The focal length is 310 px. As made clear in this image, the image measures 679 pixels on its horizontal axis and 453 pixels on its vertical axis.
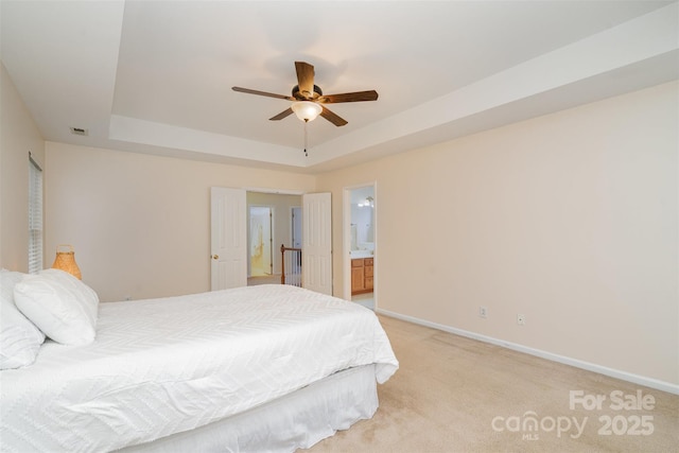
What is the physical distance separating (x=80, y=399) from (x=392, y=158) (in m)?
4.21

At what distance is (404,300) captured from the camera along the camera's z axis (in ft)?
14.7

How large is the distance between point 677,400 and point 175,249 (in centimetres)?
552

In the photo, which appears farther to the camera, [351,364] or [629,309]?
[629,309]

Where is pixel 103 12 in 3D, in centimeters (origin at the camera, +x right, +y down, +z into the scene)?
(-124, -112, 163)

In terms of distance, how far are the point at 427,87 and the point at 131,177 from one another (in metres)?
3.99

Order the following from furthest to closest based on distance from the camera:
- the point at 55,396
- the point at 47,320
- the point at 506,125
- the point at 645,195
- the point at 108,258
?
the point at 108,258
the point at 506,125
the point at 645,195
the point at 47,320
the point at 55,396

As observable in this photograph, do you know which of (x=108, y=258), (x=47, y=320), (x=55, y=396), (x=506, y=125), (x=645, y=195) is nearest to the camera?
(x=55, y=396)

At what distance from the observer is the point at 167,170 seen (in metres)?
4.56

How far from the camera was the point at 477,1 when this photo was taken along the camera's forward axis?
6.39 ft

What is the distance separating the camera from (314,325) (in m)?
1.96

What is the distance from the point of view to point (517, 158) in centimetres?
328

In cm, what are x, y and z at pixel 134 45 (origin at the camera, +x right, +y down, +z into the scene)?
(-154, -136, 233)

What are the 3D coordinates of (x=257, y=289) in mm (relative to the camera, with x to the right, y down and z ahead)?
(-780, 594, 2947)

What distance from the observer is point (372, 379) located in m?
2.19

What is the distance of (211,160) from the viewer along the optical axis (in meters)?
4.81

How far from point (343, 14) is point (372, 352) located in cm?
229

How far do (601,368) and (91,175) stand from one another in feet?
19.6

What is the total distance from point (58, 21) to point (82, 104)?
130 cm

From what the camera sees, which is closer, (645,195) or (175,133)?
(645,195)

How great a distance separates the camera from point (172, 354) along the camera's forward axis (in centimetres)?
149

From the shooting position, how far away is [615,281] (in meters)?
2.67

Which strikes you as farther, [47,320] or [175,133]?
[175,133]
